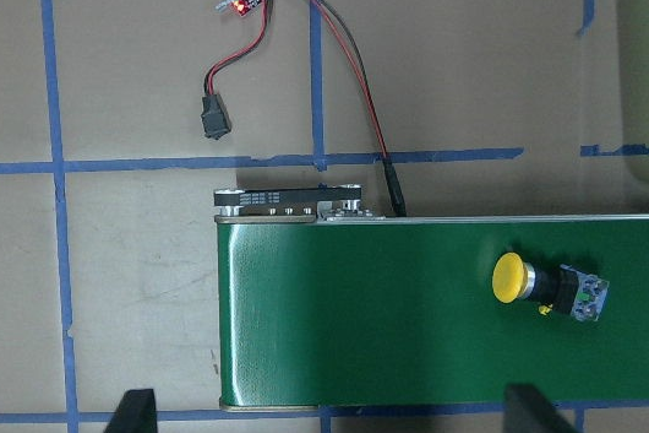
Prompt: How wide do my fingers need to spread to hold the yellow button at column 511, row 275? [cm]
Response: Best guess: 2.7 cm.

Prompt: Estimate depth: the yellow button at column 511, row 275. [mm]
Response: It's about 436 mm away.

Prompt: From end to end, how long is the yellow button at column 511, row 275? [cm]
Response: About 3.8 cm, I think.

